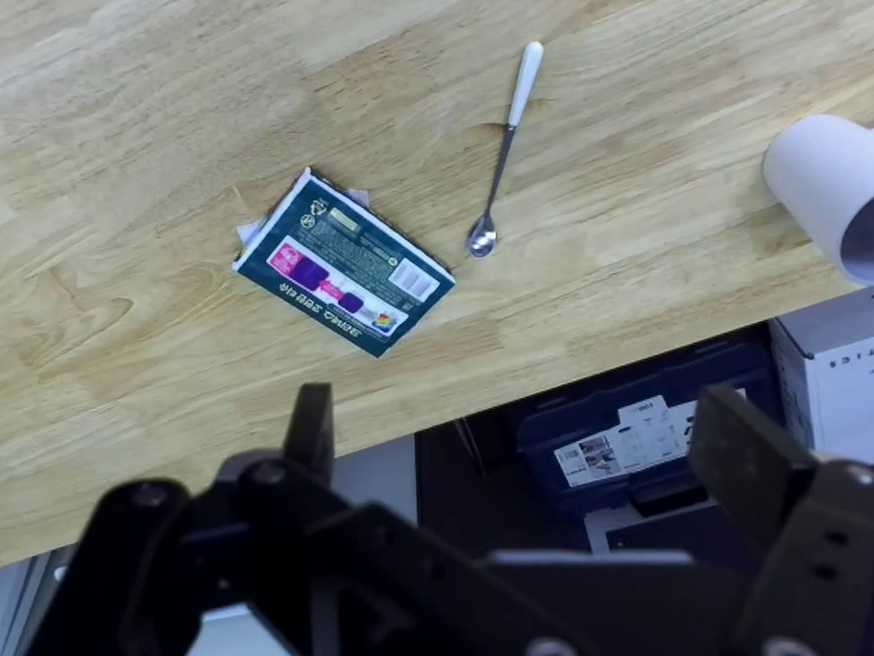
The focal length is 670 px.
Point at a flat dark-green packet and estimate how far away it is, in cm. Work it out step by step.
Pixel: (344, 274)
Edges: (269, 217), (417, 322)
Size in pixels = sqrt((417 - 269)^2 + (322 - 217)^2) = 181 px
Actual size: about 15.9 cm
Depth = focal length * actual size / size in pixels = 670 * 15.9 / 181 = 58.9 cm
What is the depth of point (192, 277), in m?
0.607
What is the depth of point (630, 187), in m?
0.552
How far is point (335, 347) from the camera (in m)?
0.652
